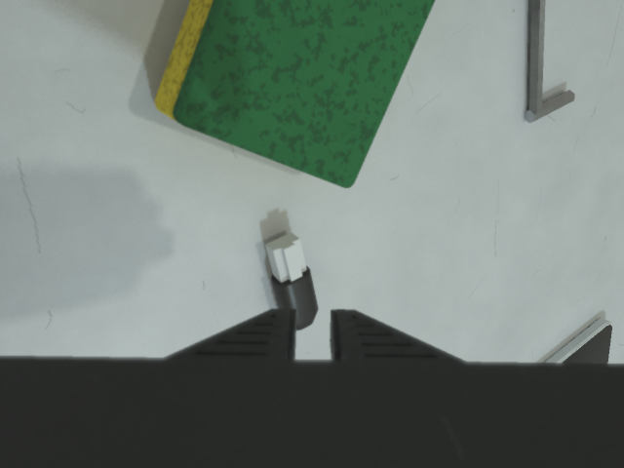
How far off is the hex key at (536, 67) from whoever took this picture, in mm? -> 229 mm from the camera.
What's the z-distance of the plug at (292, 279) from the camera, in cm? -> About 19.2 cm.
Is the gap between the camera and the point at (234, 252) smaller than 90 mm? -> no
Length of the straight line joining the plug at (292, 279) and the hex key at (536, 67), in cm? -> It comes to 14.9 cm.
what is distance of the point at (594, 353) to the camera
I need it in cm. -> That's 37.3 cm.
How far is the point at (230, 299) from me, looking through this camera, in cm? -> Around 19.5 cm.
